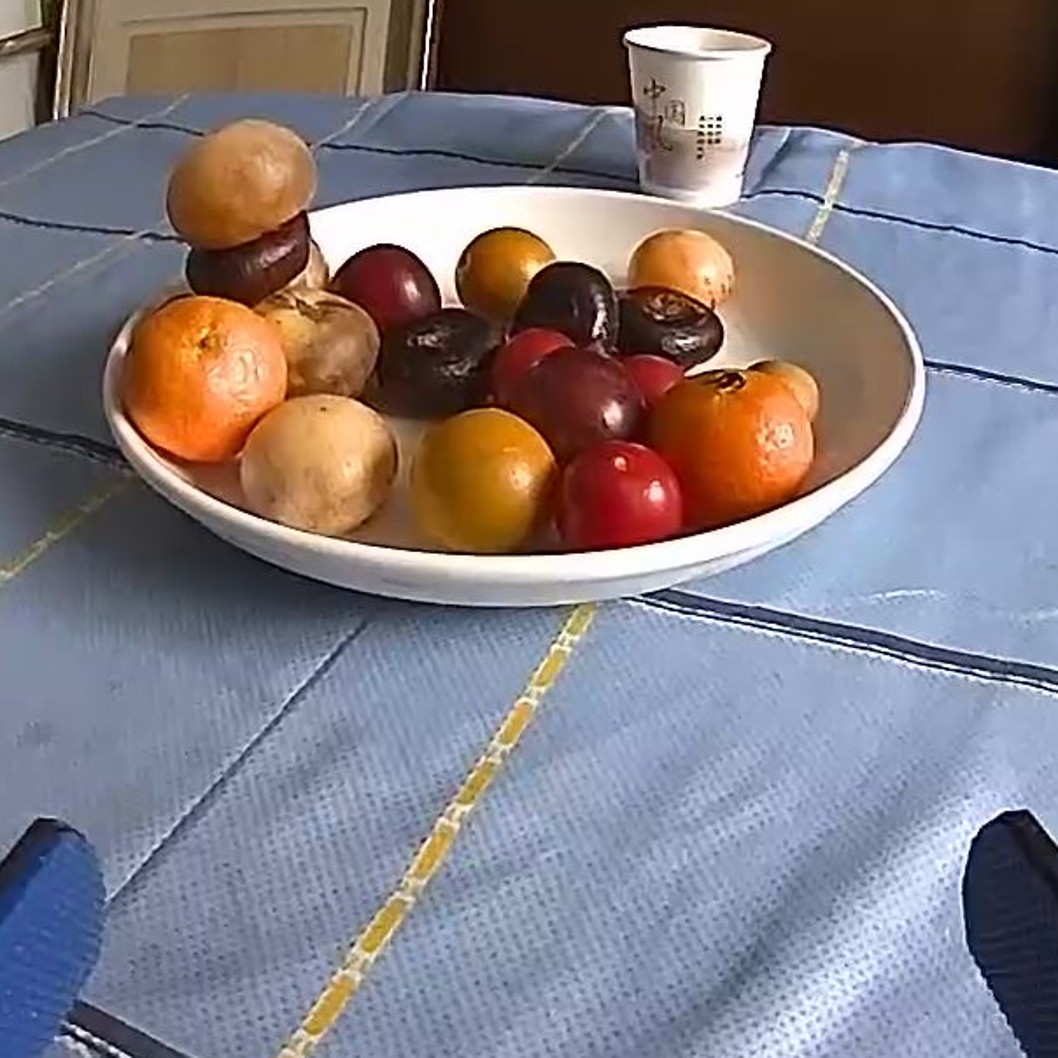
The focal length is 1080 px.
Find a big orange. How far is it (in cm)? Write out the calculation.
Pixel: (204, 368)
Edge pixels: (144, 435), (255, 311)
Size in the image = sqrt((255 - 144)^2 + (435 - 311)^2) = 166 px
Physical size: about 4.6 cm
Depth = focal length * physical size / size in the image = 1080 * 4.6 / 166 = 29.9 cm
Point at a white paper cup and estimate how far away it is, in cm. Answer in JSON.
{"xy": [691, 76], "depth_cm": 48.6}
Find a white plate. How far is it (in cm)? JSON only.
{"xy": [797, 305], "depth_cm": 38.3}
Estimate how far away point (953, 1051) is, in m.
0.17
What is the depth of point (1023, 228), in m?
0.52
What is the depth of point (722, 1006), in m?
0.19
